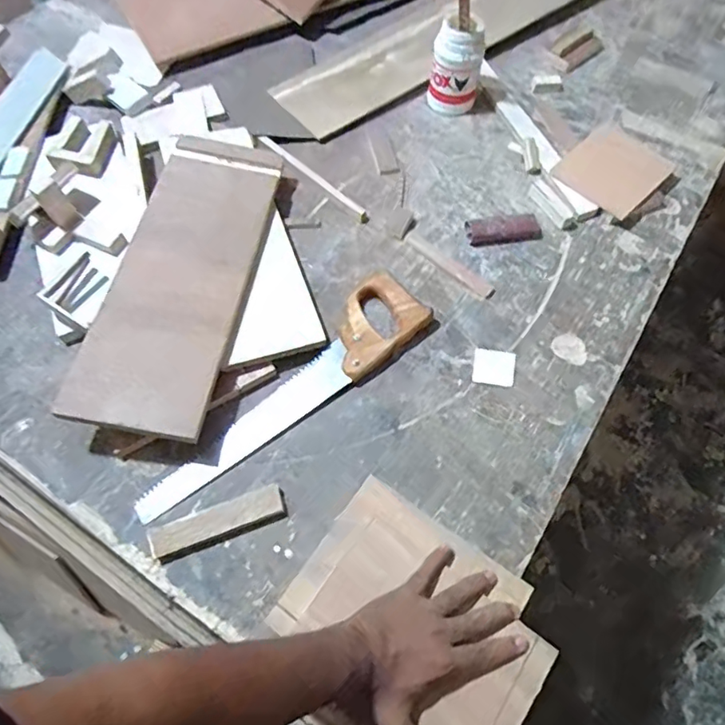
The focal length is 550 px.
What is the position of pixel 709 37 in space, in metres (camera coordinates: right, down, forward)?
(0.645, -0.603, 1.017)

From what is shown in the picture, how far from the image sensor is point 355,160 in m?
0.85

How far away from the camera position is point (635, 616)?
4.322ft

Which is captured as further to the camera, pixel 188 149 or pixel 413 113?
pixel 413 113

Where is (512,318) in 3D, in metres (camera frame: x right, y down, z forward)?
(0.201, -0.058, 0.735)

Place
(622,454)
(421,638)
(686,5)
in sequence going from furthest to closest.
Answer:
(622,454)
(686,5)
(421,638)

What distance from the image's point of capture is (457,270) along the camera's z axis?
77.0 cm

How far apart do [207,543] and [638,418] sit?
1.32 meters

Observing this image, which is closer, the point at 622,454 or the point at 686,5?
the point at 686,5

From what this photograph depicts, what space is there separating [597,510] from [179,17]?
1.44m

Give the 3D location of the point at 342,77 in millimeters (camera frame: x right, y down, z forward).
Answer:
(-34, -480, 920)

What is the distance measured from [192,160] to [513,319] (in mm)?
493

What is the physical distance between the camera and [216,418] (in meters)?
0.66

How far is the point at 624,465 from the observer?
4.824 ft

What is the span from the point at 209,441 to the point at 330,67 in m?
0.67

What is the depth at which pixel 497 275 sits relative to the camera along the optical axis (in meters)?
0.77

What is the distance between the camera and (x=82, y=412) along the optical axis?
0.62 metres

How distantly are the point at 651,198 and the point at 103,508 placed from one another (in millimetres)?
870

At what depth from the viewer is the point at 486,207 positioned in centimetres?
81.8

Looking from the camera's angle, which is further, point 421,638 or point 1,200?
point 1,200

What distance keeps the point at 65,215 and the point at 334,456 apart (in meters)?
0.51

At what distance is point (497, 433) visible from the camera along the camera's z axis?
0.66 meters

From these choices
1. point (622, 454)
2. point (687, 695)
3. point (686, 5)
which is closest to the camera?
point (686, 5)
